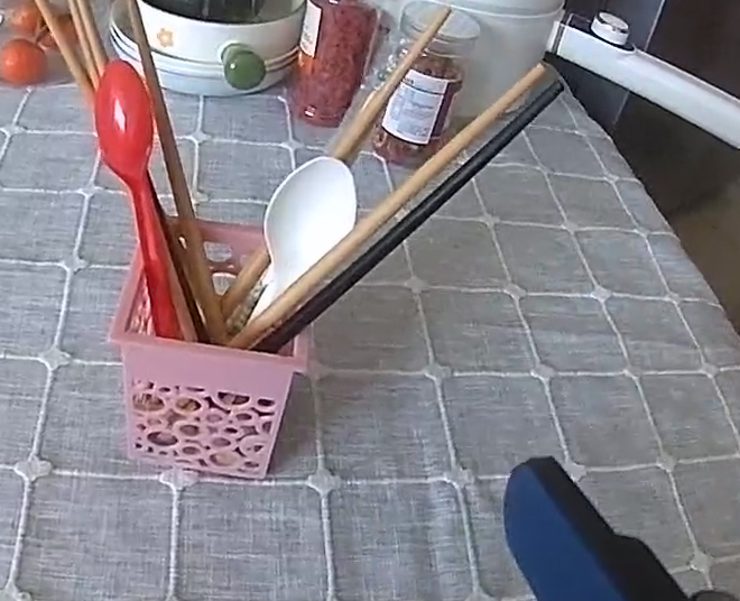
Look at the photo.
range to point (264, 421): 290 mm
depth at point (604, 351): 444 mm
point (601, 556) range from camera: 89 mm
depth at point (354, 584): 300 mm
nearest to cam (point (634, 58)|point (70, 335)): Point (70, 335)
